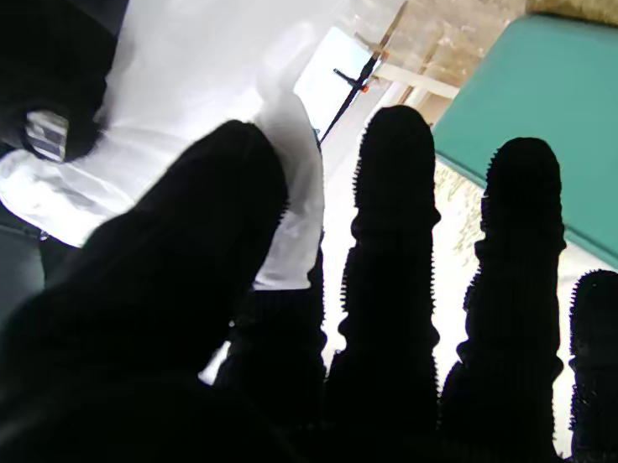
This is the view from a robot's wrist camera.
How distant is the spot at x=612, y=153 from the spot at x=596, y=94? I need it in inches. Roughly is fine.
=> ~2 inches
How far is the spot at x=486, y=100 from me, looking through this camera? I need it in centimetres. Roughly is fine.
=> ~36 centimetres
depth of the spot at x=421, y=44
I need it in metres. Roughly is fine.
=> ~0.66 metres
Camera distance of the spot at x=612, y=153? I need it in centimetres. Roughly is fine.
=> ~28 centimetres
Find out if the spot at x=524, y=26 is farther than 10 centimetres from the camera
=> yes
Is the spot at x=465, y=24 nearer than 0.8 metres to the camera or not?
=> yes
